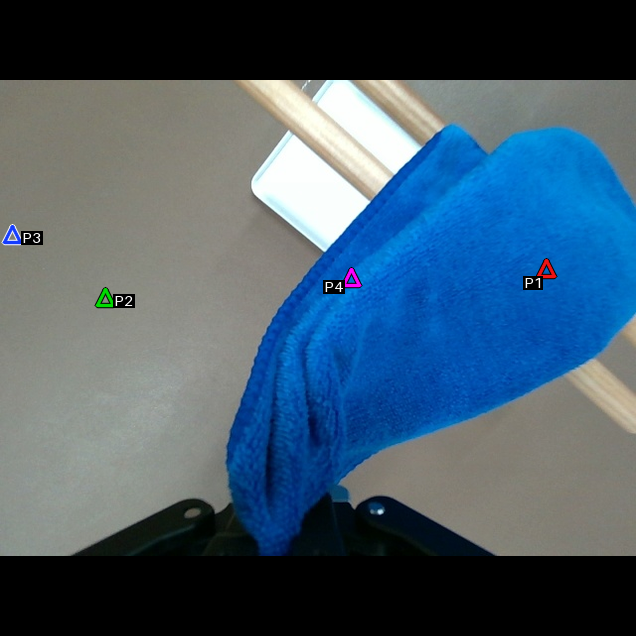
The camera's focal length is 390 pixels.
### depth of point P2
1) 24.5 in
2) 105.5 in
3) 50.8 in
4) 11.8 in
4) 11.8 in

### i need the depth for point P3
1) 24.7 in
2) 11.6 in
2) 11.6 in

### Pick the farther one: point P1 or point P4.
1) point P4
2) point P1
2) point P1

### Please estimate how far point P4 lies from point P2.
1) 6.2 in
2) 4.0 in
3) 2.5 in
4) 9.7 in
4) 9.7 in

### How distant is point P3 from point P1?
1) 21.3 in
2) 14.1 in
2) 14.1 in

